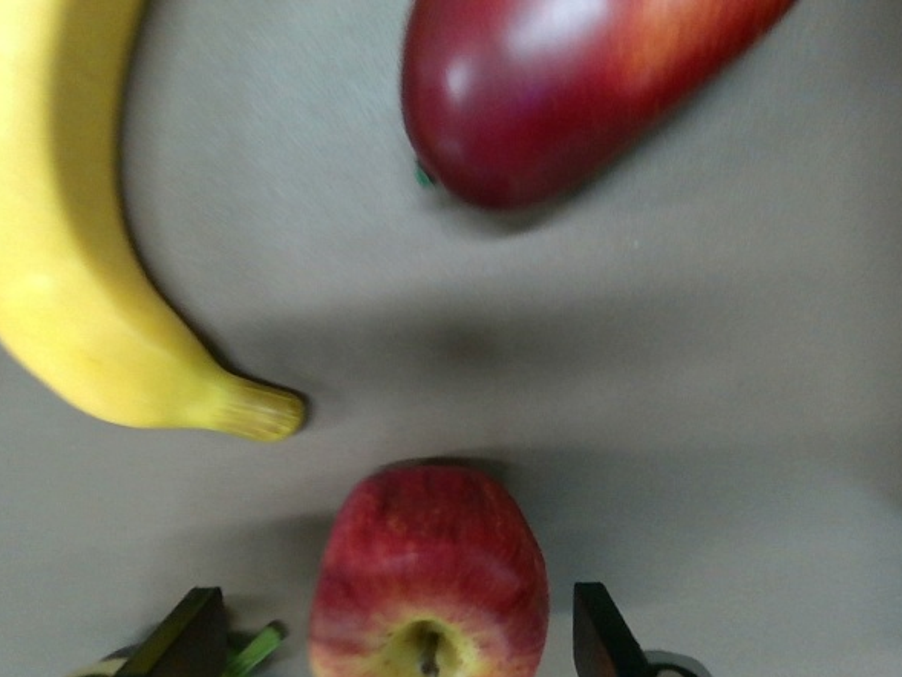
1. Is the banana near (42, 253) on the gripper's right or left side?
Measured against the claw, the banana near (42, 253) lies left.
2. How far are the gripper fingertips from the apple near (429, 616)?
Straight-line range from the fingertips to the apple near (429, 616): 0.5 in.
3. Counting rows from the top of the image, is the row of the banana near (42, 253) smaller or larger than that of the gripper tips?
The row number is smaller for the banana near (42, 253).
